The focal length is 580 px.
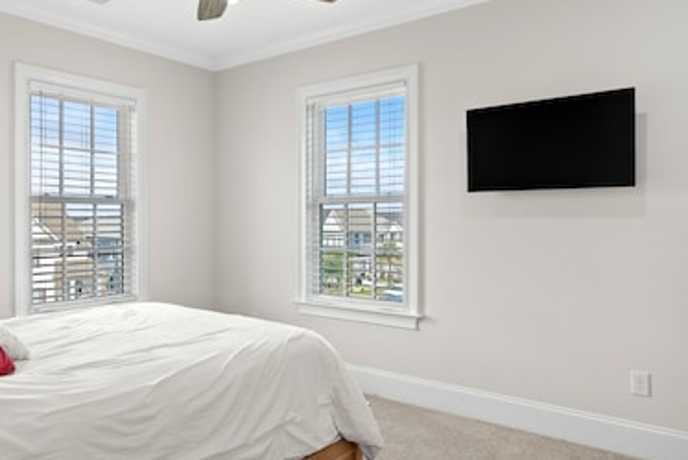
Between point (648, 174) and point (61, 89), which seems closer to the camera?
point (648, 174)

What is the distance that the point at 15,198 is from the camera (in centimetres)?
365

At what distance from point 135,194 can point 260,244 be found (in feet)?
3.66

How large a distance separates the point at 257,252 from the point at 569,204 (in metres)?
2.51

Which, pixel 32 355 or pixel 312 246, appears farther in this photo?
pixel 312 246

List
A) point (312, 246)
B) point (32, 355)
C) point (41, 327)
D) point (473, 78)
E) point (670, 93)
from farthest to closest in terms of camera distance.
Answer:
point (312, 246), point (473, 78), point (670, 93), point (41, 327), point (32, 355)

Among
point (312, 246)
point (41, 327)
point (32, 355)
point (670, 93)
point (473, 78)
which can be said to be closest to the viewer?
point (32, 355)

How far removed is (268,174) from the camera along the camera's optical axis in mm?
4818

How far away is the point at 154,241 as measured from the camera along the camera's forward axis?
4.59 meters

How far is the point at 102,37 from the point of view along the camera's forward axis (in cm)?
416

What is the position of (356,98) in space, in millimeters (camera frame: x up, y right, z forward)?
(993, 84, 4388)

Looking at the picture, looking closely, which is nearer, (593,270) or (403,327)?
(593,270)

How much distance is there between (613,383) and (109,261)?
11.5 ft

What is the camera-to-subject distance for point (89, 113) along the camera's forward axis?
13.6 ft

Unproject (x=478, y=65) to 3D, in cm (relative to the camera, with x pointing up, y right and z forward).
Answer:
(106, 85, 380)

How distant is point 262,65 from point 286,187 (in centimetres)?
108

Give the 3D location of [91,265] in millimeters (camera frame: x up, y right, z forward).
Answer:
(-265, -1916, 4191)

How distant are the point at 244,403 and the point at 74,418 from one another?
70 centimetres

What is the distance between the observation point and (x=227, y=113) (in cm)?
507

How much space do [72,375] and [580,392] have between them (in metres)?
2.82

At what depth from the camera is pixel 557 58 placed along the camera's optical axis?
3.52 meters

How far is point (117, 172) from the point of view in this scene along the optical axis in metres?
4.40

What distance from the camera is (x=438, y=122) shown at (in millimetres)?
3966
